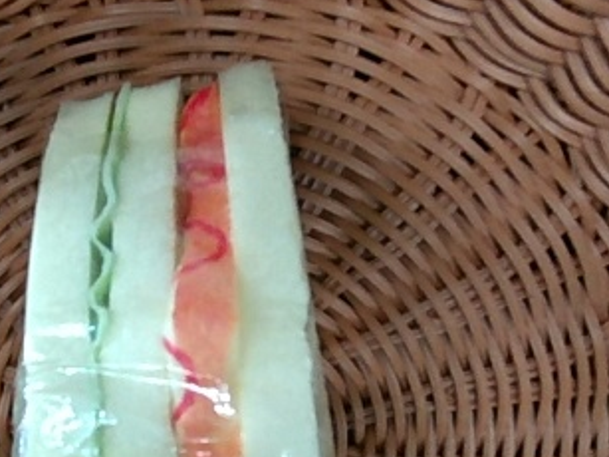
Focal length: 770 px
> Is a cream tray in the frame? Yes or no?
no
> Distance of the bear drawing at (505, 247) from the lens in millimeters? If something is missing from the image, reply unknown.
unknown
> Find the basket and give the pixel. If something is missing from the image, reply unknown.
(594, 271)
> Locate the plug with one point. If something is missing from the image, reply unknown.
unknown
